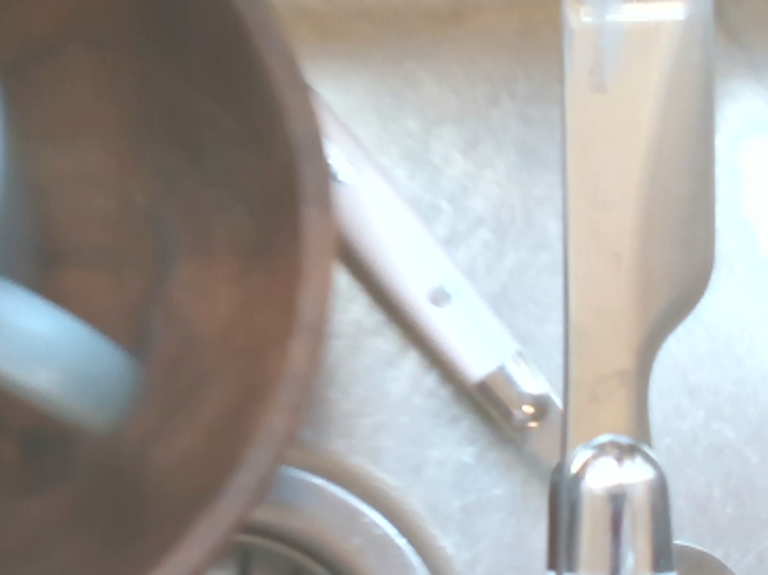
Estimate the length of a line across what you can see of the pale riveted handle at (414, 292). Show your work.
Real size ≈ 1.8 cm
Endpoints: (389, 312), (453, 262)
Apparent size = √((453 − 389)² + (312 − 262)²) = 81 px
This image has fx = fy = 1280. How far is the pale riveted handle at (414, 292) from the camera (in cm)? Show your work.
Distance from the camera = focal length × real size ÷ apparent size = 1280 × 1.8 ÷ 81 = 28.4 cm
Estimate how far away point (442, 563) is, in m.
0.274
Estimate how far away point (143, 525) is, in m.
0.247
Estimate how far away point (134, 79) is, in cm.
27.0
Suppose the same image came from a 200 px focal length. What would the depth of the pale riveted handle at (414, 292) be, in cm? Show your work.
Distance from the camera = focal length × real size ÷ apparent size = 200 × 1.8 ÷ 81 = 4.4 cm
